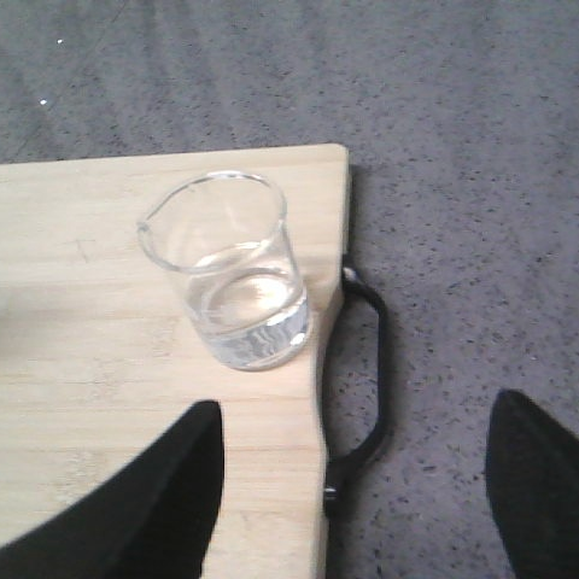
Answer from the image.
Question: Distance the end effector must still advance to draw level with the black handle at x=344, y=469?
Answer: 6.4 cm.

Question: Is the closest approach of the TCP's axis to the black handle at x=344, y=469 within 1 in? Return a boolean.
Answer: False

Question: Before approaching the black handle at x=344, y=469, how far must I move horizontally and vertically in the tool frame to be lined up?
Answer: 0.5 cm to the left / 5.8 cm down.

